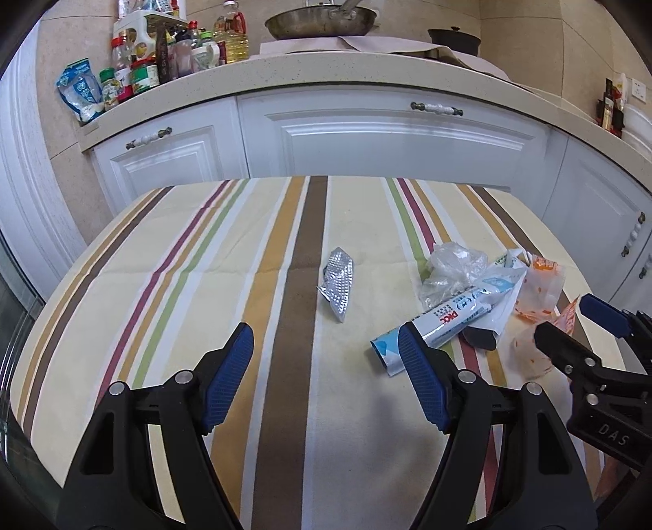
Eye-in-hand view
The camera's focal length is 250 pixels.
From the camera, how far is the white-and-blue rolled packet at pixel column 440, row 326? Give it in centimeters. Tell me briefly.
It's 15.0 centimeters away.
From the camera, how far is the spot at pixel column 227, row 305? Give it in centimeters. Tell me briefly.
It's 21.2 centimeters away.
From the camera, how far is the striped table at pixel column 203, row 285? Give it in centimeters. Tell me briefly.
It's 23.0 centimeters away.
From the camera, how far is the silver foil wrapper at pixel column 338, row 283? Give it in centimeters. Tell me briefly.
It's 21.0 centimeters away.
From the camera, how far is the spot at pixel column 191, row 93? Give it in centimeters. Tell me briefly.
It's 33.7 centimeters away.
